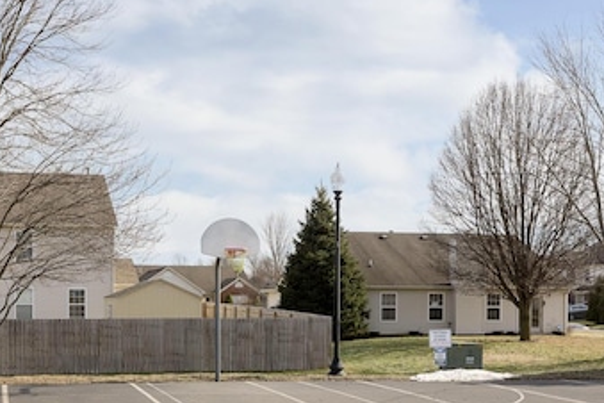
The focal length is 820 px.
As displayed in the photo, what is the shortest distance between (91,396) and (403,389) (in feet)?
25.2

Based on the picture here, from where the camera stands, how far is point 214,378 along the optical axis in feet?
73.6

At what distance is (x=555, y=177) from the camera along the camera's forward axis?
36737 mm

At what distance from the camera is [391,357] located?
31.2m

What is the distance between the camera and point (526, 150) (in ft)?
124

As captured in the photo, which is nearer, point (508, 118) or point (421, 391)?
point (421, 391)

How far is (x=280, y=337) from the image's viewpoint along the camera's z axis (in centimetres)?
2686

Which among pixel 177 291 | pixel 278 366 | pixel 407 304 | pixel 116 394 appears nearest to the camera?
pixel 116 394

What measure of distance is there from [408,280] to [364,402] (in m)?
27.2

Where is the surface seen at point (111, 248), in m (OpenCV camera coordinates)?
(-5.44, 1.35, 23.09)

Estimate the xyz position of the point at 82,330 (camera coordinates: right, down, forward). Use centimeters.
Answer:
(-692, 408, 2535)

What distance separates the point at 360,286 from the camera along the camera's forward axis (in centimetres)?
4163

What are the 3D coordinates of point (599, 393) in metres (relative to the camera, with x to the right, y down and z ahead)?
(7.12, 4.62, 20.06)

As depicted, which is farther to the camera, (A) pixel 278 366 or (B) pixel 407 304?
(B) pixel 407 304

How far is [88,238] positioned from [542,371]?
48.5 ft

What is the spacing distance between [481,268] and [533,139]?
6293 mm

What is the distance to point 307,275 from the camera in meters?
41.2

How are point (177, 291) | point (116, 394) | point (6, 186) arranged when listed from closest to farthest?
point (116, 394) < point (6, 186) < point (177, 291)

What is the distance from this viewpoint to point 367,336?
4264cm

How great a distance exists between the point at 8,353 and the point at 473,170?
2287cm

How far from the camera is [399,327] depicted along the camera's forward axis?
4451 cm

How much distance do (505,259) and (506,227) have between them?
1.45 meters

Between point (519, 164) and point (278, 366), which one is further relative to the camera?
point (519, 164)
